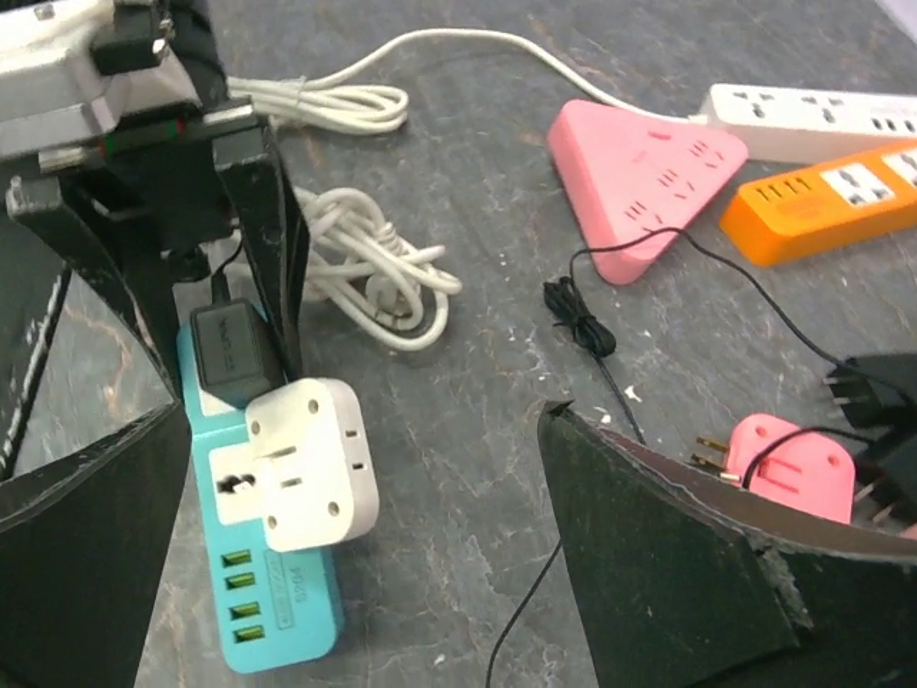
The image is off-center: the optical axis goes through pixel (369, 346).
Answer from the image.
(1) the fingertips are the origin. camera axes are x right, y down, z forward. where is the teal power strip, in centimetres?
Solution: -3.9, 8.4, 10.7
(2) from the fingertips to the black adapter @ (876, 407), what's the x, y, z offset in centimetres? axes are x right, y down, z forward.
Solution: 27.2, 1.6, 17.8
